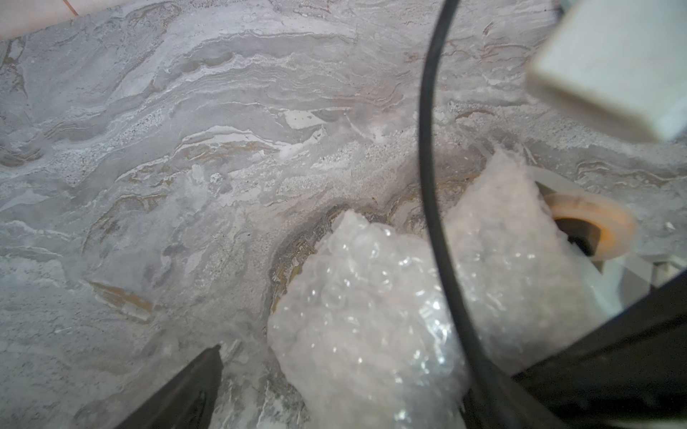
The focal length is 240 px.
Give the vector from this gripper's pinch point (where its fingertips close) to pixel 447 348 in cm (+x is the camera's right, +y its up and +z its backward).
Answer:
(3.9, 0.7, 1.0)

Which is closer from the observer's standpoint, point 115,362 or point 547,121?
point 115,362

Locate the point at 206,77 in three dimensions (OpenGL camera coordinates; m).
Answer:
(-0.121, 0.123, -0.223)

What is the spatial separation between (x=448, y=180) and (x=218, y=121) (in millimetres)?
202

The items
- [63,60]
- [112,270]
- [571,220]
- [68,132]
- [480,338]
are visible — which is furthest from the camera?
[63,60]

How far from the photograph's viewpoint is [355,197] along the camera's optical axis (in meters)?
0.19

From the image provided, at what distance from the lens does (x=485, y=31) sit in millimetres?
260

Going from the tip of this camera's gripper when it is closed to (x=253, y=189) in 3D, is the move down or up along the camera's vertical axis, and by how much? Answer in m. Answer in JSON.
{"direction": "up", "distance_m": 0.072}

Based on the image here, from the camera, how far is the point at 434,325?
0.09 meters

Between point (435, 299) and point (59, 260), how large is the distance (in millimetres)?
243

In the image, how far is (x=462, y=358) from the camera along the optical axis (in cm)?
8.7

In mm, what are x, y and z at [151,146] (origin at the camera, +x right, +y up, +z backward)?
(-153, 56, -198)

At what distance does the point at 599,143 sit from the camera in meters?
0.22

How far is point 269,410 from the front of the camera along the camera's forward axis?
0.478ft

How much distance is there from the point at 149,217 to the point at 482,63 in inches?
12.98

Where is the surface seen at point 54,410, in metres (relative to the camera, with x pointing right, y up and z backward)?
(-0.167, -0.106, -0.141)

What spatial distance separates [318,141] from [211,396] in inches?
6.82

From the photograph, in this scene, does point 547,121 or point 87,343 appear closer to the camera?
point 87,343

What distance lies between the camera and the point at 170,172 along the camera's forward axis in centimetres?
19.1

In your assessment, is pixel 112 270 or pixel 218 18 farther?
pixel 218 18

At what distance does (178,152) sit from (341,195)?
138 mm

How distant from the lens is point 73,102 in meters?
0.21

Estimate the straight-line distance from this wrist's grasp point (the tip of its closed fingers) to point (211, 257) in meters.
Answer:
0.12

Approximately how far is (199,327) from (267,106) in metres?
0.17

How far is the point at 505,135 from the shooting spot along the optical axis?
0.714 ft

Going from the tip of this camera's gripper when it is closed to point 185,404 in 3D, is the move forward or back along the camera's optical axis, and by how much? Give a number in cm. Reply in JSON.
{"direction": "back", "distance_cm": 2.2}

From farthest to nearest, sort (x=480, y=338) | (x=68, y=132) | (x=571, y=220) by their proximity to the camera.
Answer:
(x=68, y=132), (x=571, y=220), (x=480, y=338)
